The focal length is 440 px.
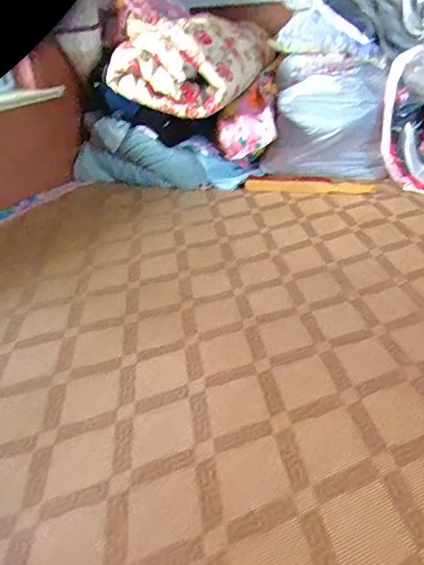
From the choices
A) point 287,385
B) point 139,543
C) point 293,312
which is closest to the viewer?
point 139,543

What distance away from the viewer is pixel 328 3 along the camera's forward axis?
1.34 meters

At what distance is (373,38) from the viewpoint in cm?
135.1

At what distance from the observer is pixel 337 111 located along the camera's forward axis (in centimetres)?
135.2

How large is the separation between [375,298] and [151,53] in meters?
1.03

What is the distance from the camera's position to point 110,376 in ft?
2.56

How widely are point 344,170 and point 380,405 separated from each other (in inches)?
36.90

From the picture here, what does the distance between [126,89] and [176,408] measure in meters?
1.14

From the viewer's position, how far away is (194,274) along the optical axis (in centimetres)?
103.8

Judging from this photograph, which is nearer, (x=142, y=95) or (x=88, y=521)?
(x=88, y=521)

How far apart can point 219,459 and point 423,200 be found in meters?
1.00

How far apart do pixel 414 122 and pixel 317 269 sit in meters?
0.65

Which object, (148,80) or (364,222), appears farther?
(148,80)

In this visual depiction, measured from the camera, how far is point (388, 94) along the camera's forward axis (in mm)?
1306

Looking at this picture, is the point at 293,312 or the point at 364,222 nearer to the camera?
the point at 293,312

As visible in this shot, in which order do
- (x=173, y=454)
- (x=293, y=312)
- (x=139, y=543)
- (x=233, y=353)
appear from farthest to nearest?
(x=293, y=312)
(x=233, y=353)
(x=173, y=454)
(x=139, y=543)

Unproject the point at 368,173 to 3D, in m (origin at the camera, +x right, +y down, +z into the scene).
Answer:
(0.500, -0.347, 1.404)

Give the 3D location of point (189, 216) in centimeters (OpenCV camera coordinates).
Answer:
(-6.6, -19.0, 127.4)

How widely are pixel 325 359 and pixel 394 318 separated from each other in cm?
18.6

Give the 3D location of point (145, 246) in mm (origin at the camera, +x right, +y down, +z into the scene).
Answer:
(-174, -94, 1154)

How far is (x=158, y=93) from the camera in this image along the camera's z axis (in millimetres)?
1403

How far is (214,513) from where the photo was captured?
1.817 ft

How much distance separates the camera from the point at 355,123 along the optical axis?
134.7 centimetres
